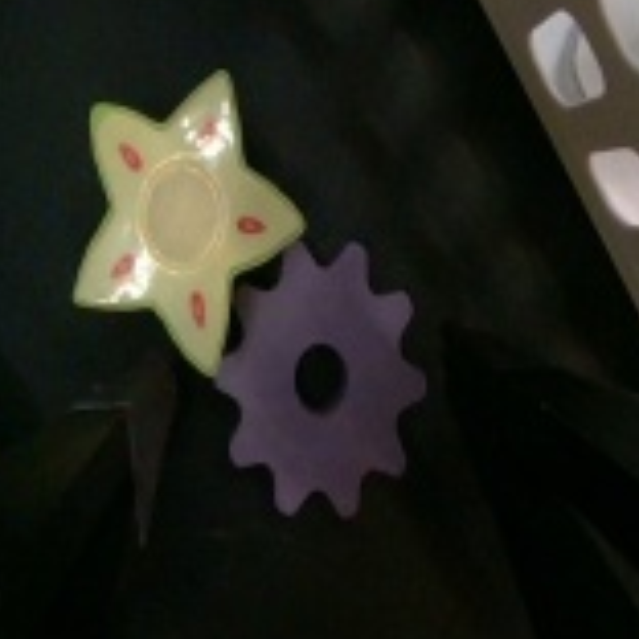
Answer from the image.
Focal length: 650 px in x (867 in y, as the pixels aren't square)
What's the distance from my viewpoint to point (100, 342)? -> Approximately 0.161 m.
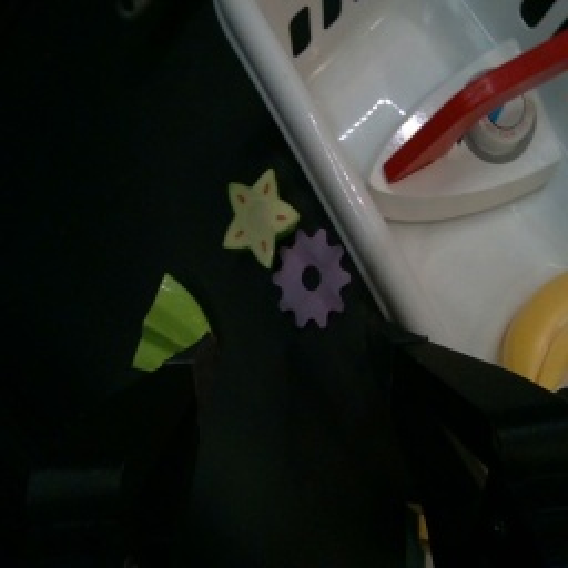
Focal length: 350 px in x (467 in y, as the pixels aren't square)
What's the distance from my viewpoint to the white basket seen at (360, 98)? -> Approximately 0.252 m.
